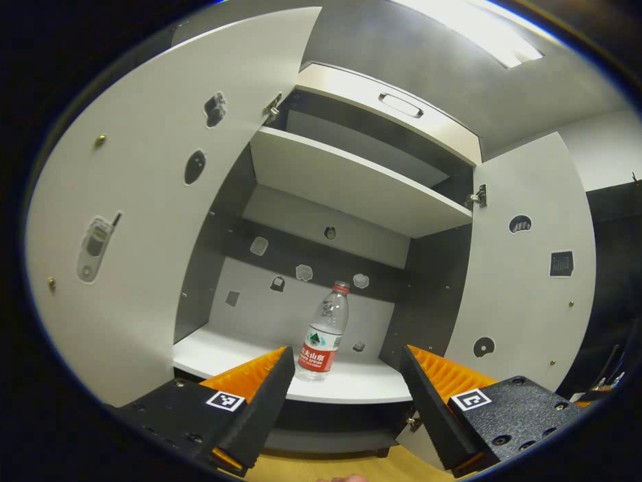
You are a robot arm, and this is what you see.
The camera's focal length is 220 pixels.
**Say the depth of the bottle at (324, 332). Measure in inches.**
Approximately 14 in.

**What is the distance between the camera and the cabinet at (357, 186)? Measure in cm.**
I'd say 46 cm.

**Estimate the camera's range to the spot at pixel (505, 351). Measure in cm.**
It's 21 cm away.

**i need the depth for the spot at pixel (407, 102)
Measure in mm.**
376 mm, roughly.

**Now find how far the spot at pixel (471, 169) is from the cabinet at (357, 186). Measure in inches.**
About 12 in apart.

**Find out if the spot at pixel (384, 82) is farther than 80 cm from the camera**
Nope

